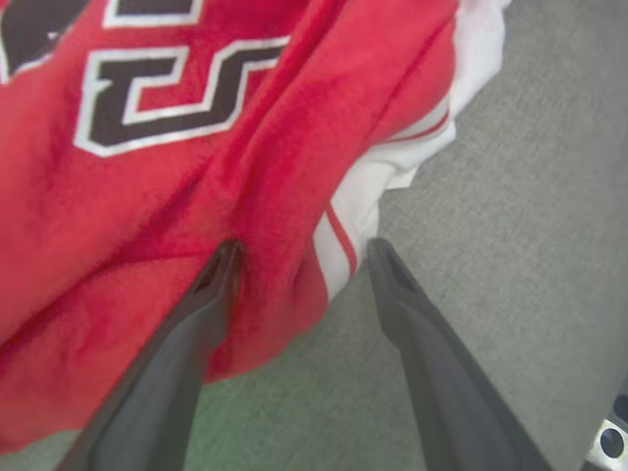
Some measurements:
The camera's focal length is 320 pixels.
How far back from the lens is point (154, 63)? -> 8 centimetres
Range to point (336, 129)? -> 8 centimetres
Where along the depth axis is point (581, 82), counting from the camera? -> 13 centimetres
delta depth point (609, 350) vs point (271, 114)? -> 4 centimetres
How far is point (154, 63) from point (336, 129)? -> 5 centimetres
